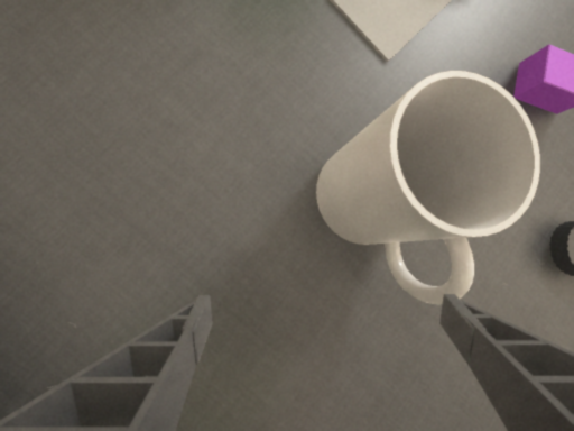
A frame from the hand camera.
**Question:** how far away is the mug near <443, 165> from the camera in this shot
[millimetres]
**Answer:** 227 mm

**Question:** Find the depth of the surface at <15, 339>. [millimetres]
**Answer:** 212 mm

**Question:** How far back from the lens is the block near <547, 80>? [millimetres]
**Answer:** 277 mm

